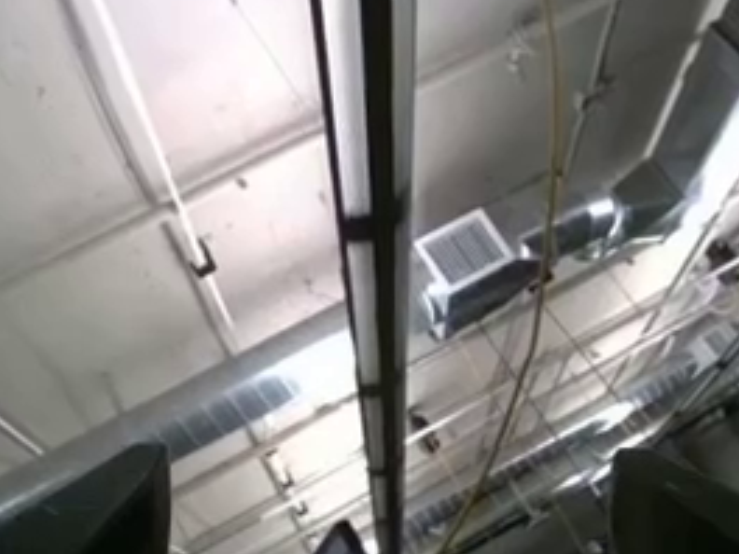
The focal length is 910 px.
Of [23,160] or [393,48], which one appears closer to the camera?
[393,48]

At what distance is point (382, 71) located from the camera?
175.5 cm

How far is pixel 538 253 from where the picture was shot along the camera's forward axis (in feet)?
12.756

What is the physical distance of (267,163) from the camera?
3.240 meters

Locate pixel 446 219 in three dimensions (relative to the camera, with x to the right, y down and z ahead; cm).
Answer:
(33.4, -25.0, 409.5)

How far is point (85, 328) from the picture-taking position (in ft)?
11.429

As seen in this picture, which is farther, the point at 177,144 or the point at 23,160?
the point at 177,144

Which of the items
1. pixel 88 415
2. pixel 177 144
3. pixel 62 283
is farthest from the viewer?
pixel 88 415

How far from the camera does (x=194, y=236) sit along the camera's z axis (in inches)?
130.70

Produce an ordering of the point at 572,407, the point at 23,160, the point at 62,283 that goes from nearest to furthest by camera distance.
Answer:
the point at 23,160 → the point at 62,283 → the point at 572,407

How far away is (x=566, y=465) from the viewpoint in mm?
5919

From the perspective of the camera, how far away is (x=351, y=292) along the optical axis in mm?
2634

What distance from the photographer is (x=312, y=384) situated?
360.4cm

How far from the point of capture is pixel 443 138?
361.7 centimetres

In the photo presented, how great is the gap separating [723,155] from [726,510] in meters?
4.552

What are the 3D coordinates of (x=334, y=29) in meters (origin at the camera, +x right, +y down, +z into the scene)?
(-0.066, -0.443, 1.659)

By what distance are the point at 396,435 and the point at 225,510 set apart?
6.574 ft

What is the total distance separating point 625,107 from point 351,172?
8.097ft

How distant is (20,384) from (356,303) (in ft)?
5.439

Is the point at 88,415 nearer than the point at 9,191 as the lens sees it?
No

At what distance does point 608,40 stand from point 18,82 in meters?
2.302

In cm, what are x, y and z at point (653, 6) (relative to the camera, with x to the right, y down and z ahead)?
(109.9, -104.8, 368.4)

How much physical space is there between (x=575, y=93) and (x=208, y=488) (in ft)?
9.083
